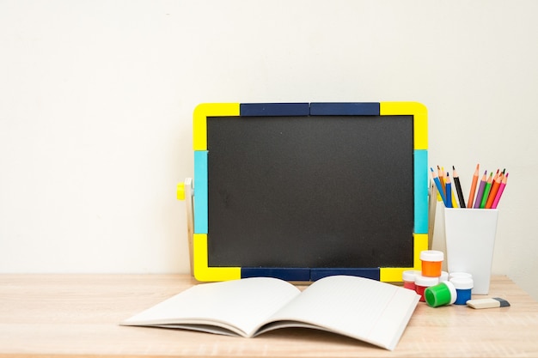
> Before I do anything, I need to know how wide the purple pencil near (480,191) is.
0.7 cm.
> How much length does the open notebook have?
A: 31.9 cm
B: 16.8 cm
A
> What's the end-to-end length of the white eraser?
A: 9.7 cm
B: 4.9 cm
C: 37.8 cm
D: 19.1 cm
B
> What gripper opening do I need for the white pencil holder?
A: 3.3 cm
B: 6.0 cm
B
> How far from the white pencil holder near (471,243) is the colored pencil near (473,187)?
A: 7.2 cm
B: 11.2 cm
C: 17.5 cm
A
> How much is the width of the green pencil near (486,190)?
0.8 cm.
